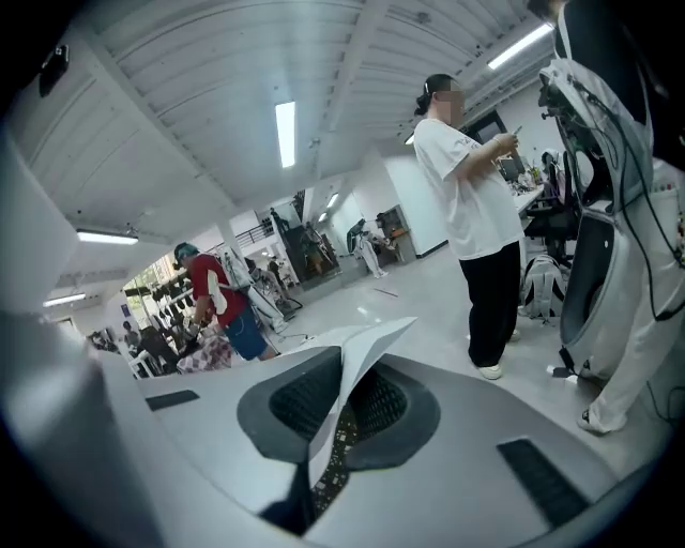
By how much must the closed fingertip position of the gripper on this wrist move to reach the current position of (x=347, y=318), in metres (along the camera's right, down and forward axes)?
(0.043, 0.681, 2.195)

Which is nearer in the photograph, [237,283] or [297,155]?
[237,283]

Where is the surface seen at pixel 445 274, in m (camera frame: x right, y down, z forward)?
(1.539, 0.095, 2.233)

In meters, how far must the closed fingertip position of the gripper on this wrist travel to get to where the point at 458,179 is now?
0.76

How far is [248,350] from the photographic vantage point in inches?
47.02

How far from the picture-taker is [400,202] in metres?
3.30

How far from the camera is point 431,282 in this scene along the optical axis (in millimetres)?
2227

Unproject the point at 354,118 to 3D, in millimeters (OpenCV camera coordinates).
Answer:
(170, -2559, 2164)

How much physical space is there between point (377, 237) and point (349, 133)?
2.21 meters

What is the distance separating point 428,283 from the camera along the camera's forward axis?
2.24 metres

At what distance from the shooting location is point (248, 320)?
48.30 inches

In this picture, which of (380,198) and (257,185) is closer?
(257,185)

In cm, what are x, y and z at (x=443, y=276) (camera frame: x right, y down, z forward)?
(148.5, 12.6, 220.9)

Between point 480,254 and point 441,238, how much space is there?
3617 mm

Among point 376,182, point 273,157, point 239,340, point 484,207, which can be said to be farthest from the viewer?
point 376,182

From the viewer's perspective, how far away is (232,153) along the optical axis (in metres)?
1.83

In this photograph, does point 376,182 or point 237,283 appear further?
point 376,182

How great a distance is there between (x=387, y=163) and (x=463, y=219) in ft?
11.24

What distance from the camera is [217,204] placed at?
2915mm

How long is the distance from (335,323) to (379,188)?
3.24 metres

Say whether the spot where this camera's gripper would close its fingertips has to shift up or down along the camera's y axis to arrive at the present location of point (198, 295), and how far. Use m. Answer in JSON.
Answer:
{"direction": "down", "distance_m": 0.160}

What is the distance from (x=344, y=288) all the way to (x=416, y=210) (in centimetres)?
249.1

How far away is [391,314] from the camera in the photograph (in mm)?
1916

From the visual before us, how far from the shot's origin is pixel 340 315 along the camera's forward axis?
2490mm

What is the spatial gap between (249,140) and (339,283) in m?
3.39

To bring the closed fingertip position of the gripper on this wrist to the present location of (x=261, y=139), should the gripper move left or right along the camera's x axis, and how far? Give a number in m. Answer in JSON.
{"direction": "left", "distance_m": 1.228}

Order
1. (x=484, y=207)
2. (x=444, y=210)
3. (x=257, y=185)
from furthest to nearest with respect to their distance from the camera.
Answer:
1. (x=257, y=185)
2. (x=444, y=210)
3. (x=484, y=207)
